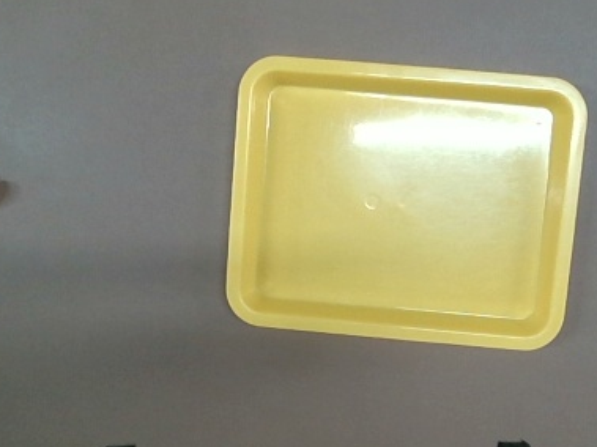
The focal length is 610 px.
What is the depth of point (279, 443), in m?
0.640
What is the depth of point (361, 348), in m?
0.627
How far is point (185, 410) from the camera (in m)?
0.642
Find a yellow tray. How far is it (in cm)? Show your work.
Position in the image: (402, 206)
Edges: (233, 186), (575, 217)
Apparent size = √((575 − 233)² + (217 − 186)²) = 343 px
Real size ≈ 33.1 cm
Distance from the camera = focal length × real size ÷ apparent size = 610 × 33.1 ÷ 343 = 58.9 cm
